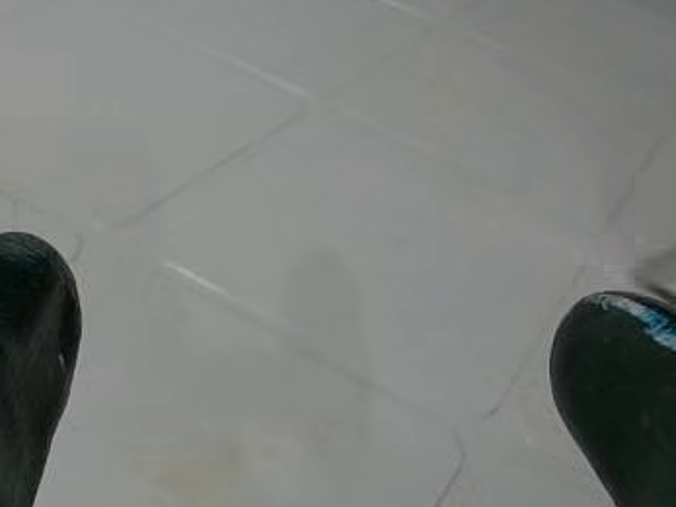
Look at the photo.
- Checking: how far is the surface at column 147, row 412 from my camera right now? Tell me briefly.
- Estimated at 174 mm.
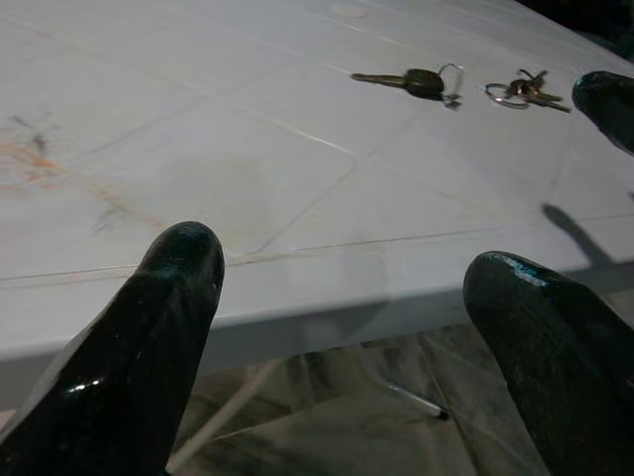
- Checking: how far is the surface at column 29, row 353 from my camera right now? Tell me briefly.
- Estimated at 138 mm.
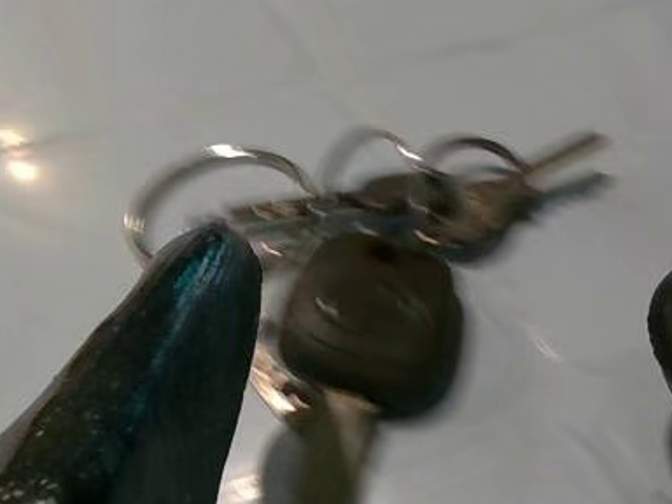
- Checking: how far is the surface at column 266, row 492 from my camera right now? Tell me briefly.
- Estimated at 115 mm.
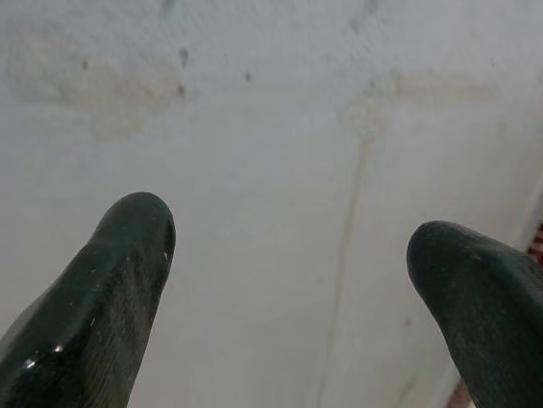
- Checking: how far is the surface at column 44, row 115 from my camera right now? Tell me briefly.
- Estimated at 283 mm.
